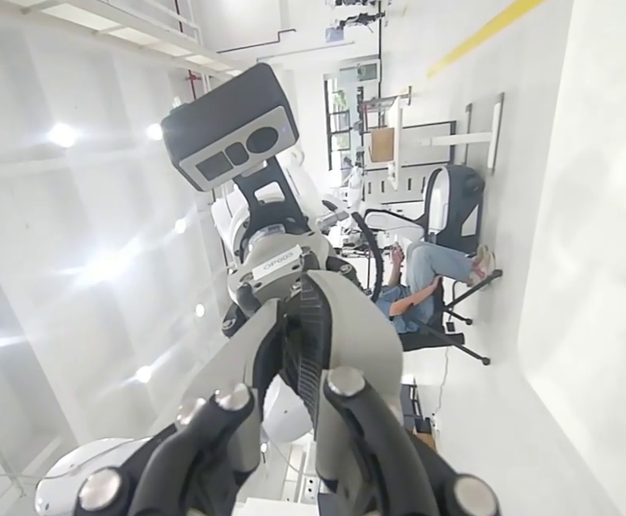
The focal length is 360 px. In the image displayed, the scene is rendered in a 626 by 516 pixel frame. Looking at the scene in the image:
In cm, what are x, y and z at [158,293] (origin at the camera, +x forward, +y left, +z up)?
(550.1, 247.0, -59.0)

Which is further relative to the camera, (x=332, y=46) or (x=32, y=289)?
(x=332, y=46)

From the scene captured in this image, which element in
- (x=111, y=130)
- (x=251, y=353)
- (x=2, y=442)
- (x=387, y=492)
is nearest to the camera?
(x=387, y=492)

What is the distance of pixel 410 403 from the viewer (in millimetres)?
5318

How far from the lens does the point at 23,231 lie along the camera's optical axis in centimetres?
390.4

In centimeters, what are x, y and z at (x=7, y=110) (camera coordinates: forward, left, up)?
(405.2, 350.2, 165.4)

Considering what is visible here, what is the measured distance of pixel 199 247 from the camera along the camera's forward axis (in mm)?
6320

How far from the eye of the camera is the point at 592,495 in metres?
1.509

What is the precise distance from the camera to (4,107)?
4.028m

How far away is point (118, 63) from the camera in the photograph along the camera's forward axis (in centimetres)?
536.1

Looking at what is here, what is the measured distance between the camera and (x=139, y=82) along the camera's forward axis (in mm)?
5662

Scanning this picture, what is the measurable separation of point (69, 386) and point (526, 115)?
5.176 m

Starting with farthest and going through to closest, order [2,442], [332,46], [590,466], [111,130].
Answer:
[332,46]
[111,130]
[2,442]
[590,466]

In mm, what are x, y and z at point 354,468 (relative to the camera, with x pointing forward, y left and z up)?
(76, -9, -48)

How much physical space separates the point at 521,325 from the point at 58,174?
526.8 centimetres

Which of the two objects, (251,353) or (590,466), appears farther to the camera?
(590,466)

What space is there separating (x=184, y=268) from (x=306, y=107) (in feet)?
12.362

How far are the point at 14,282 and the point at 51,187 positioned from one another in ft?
4.050

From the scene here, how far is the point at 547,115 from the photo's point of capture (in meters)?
1.931

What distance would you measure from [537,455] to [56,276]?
4.970 metres

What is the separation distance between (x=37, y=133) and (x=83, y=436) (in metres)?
3.807

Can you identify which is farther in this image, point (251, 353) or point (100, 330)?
point (100, 330)

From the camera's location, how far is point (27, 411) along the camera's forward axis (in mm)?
3946
